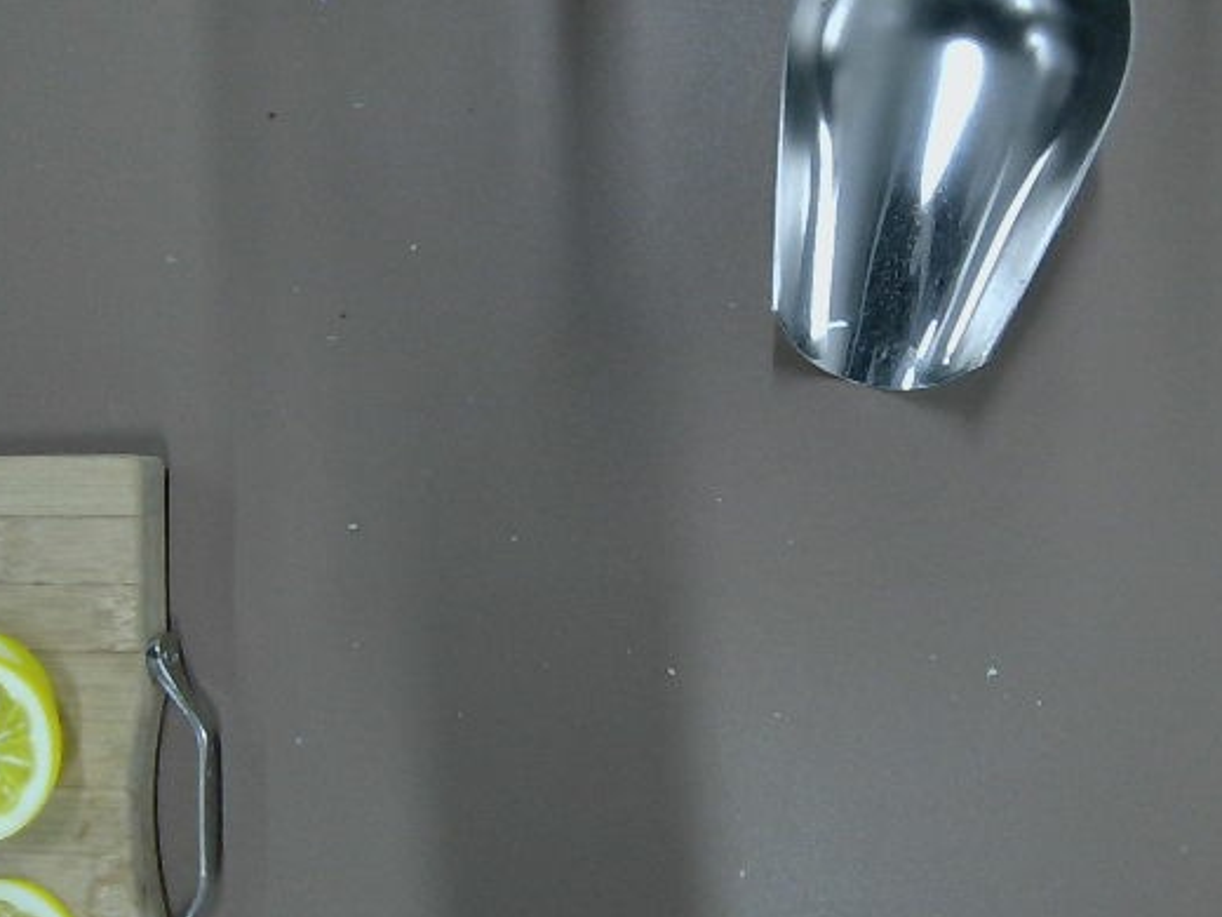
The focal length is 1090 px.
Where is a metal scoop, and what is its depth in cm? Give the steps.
Location: (952, 78)
Opposite edges: (781, 153), (1086, 169)
Span in the image = sqrt((1086 - 781)**2 + (169 - 153)**2) = 305 px
Real span ~ 9.0 cm
Distance = focal length * real span / span in the image = 1090 * 9.0 / 305 = 32.2 cm
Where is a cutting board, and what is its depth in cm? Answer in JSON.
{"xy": [50, 544], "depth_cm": 36.2}
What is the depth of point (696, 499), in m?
0.360
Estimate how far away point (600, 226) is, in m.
0.363
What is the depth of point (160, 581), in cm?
37.2
